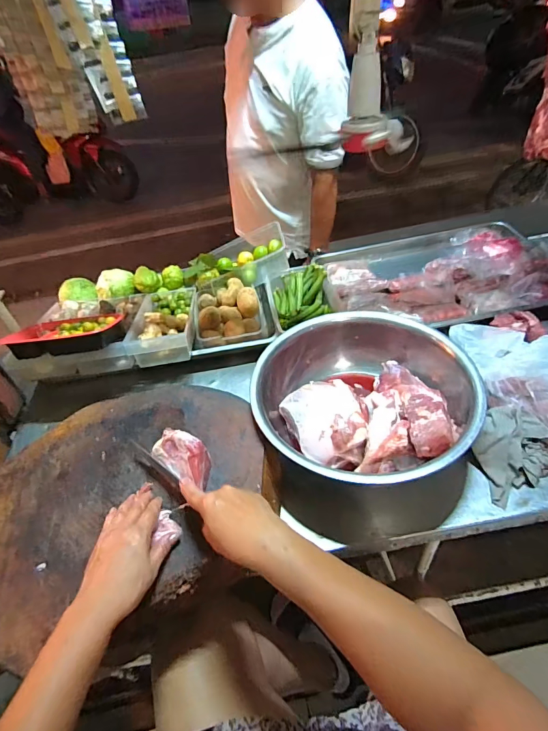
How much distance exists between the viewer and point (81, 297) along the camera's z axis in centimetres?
100.1

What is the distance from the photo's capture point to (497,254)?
975 mm

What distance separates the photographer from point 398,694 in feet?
1.053

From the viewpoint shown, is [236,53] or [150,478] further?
[236,53]

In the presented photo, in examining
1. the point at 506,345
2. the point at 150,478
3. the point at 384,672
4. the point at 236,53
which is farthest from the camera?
the point at 236,53

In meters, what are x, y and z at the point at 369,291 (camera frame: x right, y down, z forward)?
(0.232, -0.180, 0.928)

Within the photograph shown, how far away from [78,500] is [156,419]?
16.9cm

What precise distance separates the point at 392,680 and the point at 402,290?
2.591ft

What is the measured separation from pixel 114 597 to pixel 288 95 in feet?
3.639

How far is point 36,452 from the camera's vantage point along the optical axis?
625 mm

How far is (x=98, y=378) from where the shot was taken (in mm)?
877

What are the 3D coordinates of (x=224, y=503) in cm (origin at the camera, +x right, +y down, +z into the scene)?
(-5.6, 15.7, 43.2)

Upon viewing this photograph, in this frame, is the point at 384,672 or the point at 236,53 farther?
the point at 236,53

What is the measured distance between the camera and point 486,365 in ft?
2.216

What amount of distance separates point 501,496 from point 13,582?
2.282 feet

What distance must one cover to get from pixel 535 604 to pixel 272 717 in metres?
0.918

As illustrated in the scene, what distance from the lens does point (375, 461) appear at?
22.82 inches

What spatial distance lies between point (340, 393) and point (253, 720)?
1.500ft

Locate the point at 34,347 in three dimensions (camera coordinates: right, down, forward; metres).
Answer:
(-0.456, -0.034, 0.723)

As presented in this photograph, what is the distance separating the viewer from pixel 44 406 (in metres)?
0.816

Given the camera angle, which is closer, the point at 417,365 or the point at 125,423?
the point at 125,423

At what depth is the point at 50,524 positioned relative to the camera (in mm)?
537

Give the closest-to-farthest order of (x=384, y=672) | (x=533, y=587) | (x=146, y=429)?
(x=384, y=672) → (x=146, y=429) → (x=533, y=587)
